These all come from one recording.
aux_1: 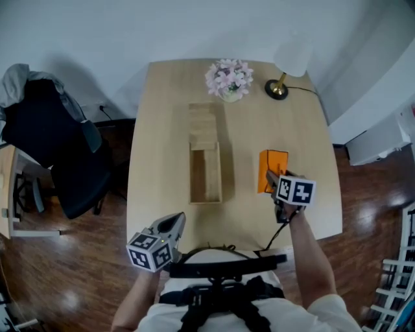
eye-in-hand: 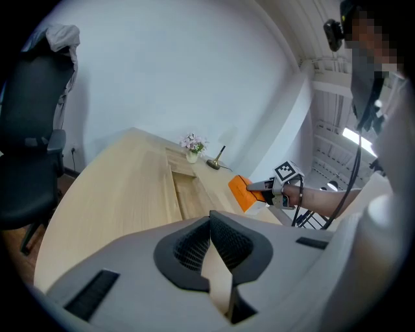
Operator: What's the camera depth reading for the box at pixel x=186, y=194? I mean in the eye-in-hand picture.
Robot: approx. 34.9 cm
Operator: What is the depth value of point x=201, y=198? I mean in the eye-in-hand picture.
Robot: approx. 31.1 cm
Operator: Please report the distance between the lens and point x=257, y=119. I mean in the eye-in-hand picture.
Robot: approx. 107.1 cm
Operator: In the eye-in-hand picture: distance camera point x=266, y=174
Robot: approx. 128.1 cm
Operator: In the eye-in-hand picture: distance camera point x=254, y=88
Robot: approx. 85.6 cm
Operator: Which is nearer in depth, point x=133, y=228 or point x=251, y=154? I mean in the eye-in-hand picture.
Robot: point x=133, y=228
